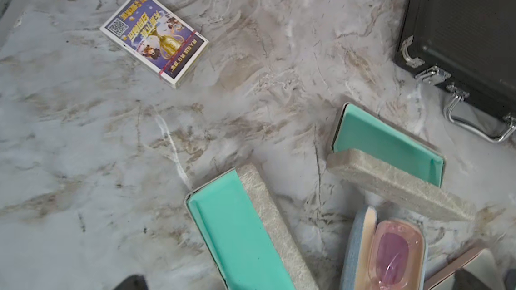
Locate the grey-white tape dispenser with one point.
no grey-white tape dispenser in this image

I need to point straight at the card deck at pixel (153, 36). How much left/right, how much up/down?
left by 0.151 m, then up by 0.012 m

